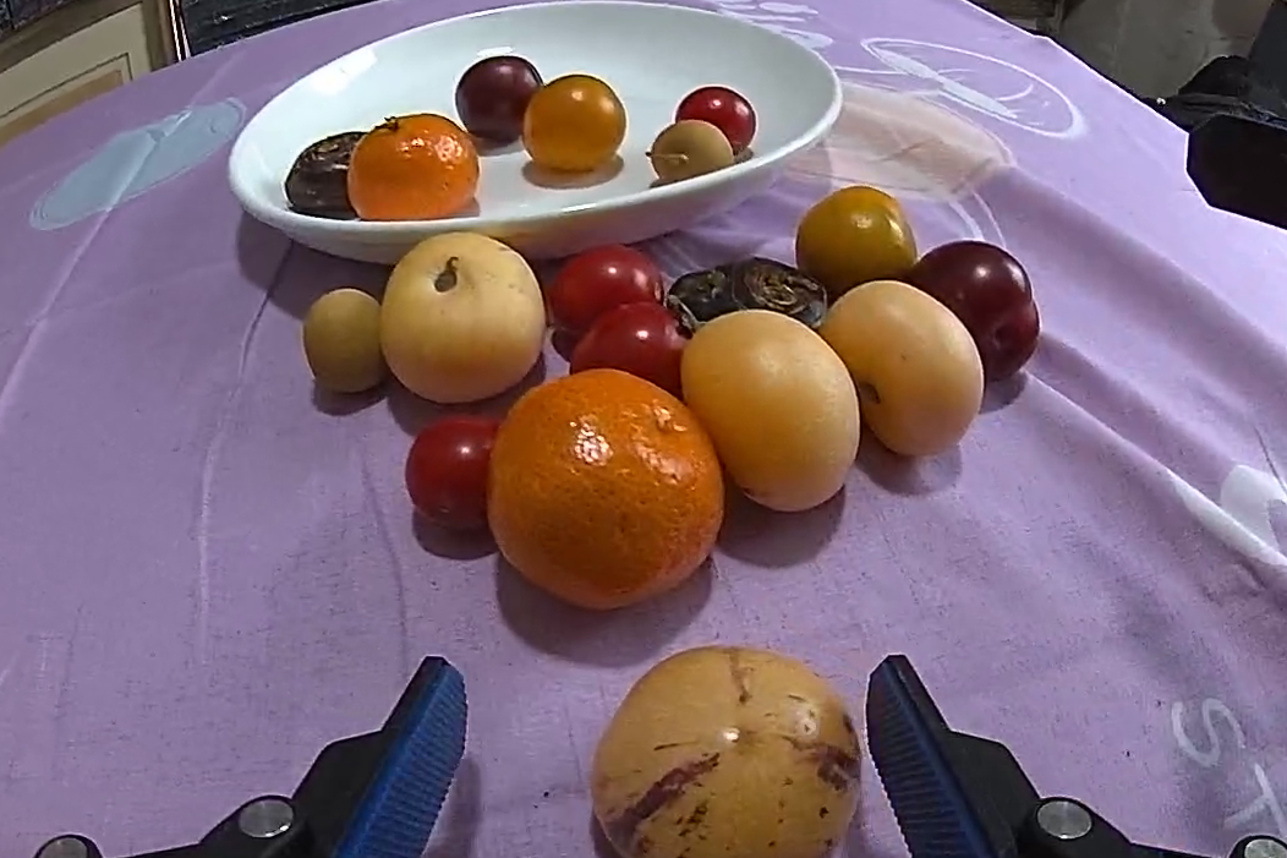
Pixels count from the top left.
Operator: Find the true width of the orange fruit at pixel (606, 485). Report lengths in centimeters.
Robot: 4.5 centimeters or so.
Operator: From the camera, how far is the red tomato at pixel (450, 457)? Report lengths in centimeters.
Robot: The red tomato at pixel (450, 457) sits about 15.9 centimeters away.
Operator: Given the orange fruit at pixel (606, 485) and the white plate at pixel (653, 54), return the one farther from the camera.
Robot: The farther one is the white plate.
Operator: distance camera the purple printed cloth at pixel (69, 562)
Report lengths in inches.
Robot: The depth is 6.5 inches.
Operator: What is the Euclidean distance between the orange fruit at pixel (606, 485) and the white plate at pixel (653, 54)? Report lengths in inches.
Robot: My estimate is 12.2 inches.
